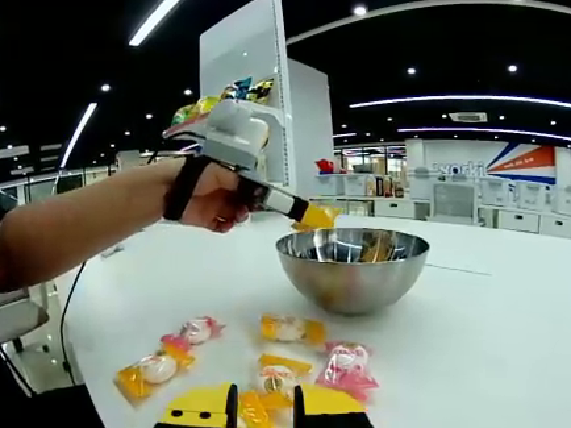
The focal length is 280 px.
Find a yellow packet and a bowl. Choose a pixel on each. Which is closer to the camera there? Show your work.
Yellow packet: pixel (276, 328), depth ~ 28.8 cm
Bowl: pixel (350, 270), depth ~ 26.0 cm
Compare the depths: 26.0 < 28.8
Closer: bowl
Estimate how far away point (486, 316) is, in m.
0.27
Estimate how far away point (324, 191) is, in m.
2.98
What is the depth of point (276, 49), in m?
1.16
